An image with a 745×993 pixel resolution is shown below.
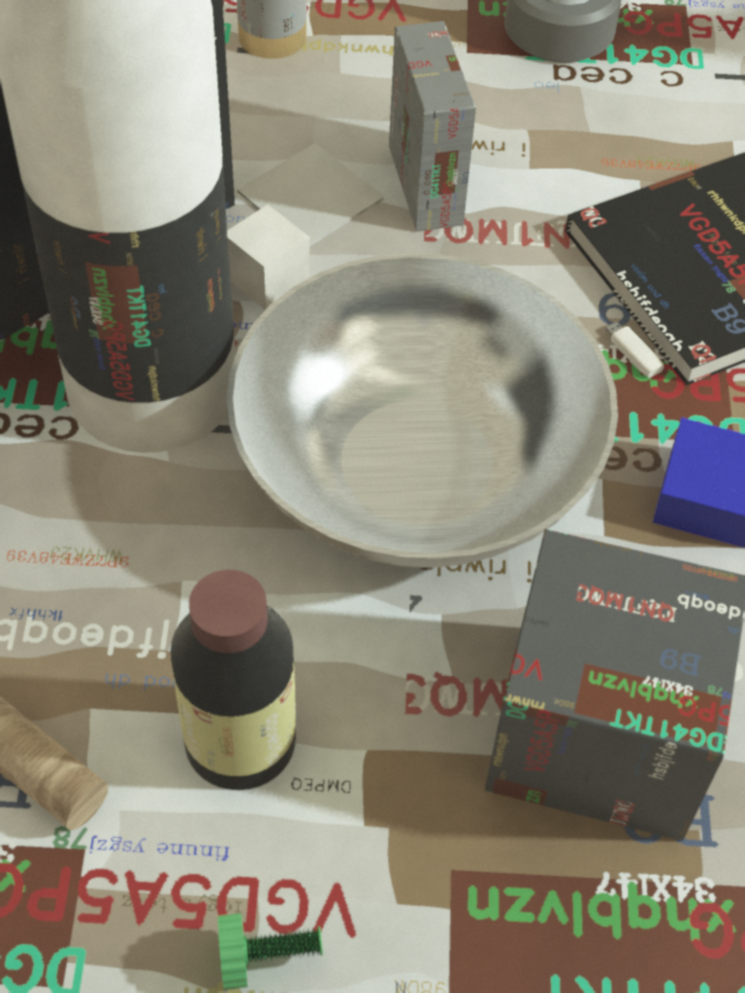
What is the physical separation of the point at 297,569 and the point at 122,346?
134 mm

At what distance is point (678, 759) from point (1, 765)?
0.930 feet

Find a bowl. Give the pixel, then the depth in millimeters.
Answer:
[422,408], 797 millimeters

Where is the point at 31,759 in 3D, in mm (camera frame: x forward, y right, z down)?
(654, -144, 111)

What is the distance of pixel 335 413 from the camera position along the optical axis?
79.1cm

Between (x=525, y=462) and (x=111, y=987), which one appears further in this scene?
(x=525, y=462)

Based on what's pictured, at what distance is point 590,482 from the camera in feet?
2.323

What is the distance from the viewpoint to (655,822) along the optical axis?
2.167 feet

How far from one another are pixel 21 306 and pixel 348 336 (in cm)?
17.4

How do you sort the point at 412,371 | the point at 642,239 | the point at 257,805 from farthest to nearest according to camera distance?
1. the point at 642,239
2. the point at 412,371
3. the point at 257,805

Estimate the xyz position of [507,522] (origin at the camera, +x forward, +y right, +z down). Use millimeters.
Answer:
(747, 65, 12)

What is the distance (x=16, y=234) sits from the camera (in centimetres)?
77.5

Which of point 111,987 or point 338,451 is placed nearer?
point 111,987

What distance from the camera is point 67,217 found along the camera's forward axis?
653 mm

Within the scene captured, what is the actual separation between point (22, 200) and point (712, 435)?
36.0cm

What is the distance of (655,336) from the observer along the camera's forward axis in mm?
832

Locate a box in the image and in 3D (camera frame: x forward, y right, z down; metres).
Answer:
[431,125], at (0.813, 0.031, -0.195)

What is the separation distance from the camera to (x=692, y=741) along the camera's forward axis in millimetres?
603

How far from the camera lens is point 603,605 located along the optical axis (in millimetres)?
638
